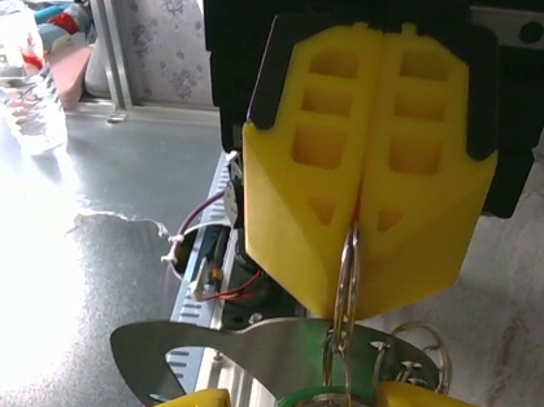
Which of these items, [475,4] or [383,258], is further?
[475,4]

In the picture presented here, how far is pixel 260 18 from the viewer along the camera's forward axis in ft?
0.463

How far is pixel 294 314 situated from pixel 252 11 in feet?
1.285

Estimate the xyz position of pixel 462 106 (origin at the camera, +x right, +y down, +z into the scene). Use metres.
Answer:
(0.039, -0.020, 0.103)

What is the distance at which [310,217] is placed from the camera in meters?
0.093

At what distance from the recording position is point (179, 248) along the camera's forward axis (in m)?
0.562

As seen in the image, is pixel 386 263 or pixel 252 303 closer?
pixel 386 263

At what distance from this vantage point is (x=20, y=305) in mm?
506

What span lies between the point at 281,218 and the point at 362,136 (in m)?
0.023

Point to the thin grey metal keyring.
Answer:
(348, 289)

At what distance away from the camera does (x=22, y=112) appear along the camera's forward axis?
2.133 feet

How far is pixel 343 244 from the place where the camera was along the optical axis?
3.52 inches

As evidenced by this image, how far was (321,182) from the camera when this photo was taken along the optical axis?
96mm

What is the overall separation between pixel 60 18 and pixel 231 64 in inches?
35.71

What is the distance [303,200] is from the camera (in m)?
0.094

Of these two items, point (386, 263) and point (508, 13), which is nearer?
point (386, 263)

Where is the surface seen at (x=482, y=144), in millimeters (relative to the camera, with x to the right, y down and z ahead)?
(41, -12, 98)

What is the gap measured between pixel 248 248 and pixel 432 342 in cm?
41.0
